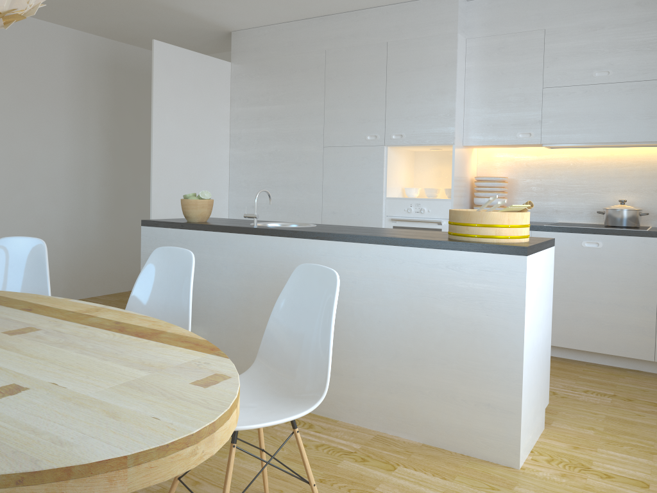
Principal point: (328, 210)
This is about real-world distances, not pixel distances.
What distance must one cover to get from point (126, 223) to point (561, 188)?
443cm

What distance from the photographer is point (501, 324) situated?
2.44m

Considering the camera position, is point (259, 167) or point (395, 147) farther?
point (259, 167)

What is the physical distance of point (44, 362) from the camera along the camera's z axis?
1398mm

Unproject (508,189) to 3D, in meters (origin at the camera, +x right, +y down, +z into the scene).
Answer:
(1.51, -0.18, 4.76)

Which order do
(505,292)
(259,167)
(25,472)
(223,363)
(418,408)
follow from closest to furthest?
(25,472) → (223,363) → (505,292) → (418,408) → (259,167)

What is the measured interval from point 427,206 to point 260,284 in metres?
1.88

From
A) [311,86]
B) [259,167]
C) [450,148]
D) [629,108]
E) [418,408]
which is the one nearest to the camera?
[418,408]

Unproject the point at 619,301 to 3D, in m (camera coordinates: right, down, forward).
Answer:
(1.95, 0.61, 3.81)

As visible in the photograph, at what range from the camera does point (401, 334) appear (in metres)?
2.69

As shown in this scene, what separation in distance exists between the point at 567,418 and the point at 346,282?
1378mm

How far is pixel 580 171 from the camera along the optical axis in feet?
14.7

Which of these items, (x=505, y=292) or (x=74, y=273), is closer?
(x=505, y=292)

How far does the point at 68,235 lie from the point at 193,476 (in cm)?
402

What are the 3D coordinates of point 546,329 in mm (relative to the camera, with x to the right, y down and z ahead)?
(1077, 586, 2800)

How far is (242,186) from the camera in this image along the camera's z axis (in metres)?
5.53

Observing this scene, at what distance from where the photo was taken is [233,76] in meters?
5.57

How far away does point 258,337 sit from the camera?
315 centimetres

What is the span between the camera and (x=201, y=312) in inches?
133

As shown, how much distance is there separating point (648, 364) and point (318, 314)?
2.93 meters

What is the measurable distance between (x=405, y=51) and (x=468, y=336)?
9.13 ft

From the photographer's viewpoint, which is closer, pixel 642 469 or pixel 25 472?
pixel 25 472

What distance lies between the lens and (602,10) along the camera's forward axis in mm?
4015
